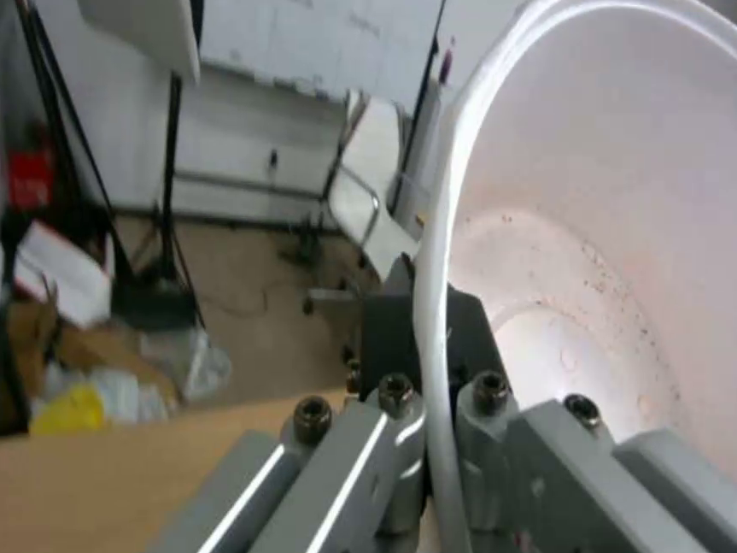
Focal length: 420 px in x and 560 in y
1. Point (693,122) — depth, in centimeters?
approximately 19.4 centimeters
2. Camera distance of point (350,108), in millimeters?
approximately 2276 millimeters
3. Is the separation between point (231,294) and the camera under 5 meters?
yes
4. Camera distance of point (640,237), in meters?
approximately 0.221 meters
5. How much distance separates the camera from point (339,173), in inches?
approximately 89.7 inches
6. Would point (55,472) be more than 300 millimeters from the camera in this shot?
yes
